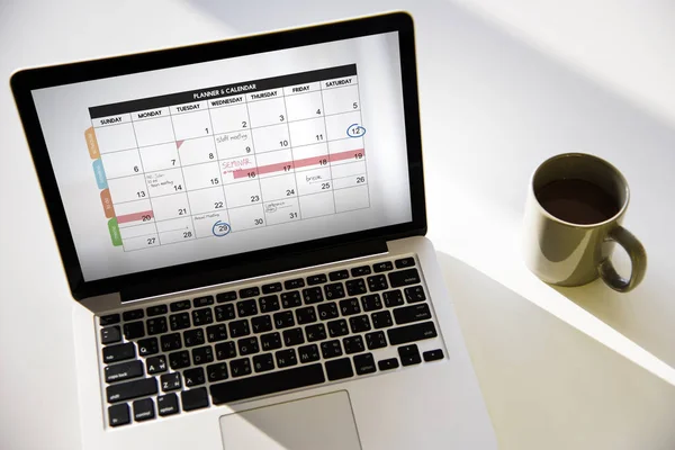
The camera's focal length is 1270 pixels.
Judging by eye, the laptop screen at [231, 153] is 104.1cm from the camera.
The actual distance between the keyboard key at [267, 384] and the green ceramic mug at [579, 223] is close to 29.8cm.
In this image, the depth of the laptop keyboard at [267, 341] is roughly 104.4cm.
The distance from the camera to the green ceramic mug at [579, 223] is 107.8cm.
From the lens, the laptop screen bezel at [199, 56] is about 99.7cm away.
